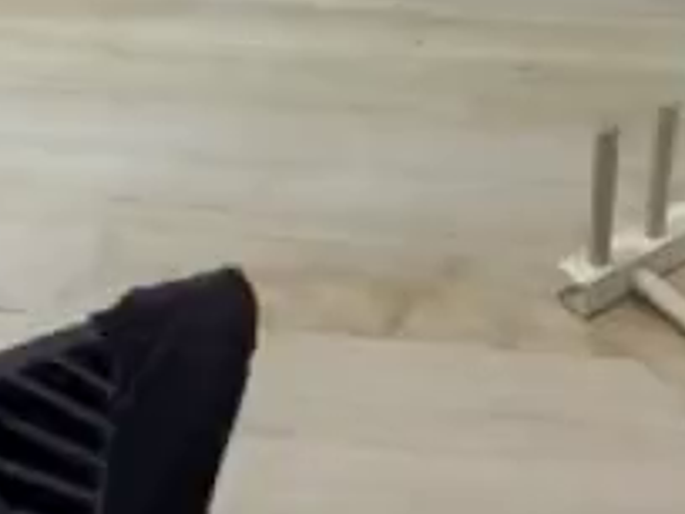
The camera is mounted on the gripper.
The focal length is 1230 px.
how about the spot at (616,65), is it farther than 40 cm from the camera Yes.
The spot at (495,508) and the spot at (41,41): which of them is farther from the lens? The spot at (41,41).
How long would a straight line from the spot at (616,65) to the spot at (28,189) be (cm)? 25.2 cm.
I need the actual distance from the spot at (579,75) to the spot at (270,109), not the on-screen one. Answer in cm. 13.5 cm.
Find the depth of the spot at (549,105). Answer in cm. 51.6 cm.
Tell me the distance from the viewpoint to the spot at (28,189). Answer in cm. 50.2 cm.
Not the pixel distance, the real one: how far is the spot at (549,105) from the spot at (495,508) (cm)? 21.4 cm.
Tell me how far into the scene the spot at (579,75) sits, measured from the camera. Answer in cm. 53.3 cm.
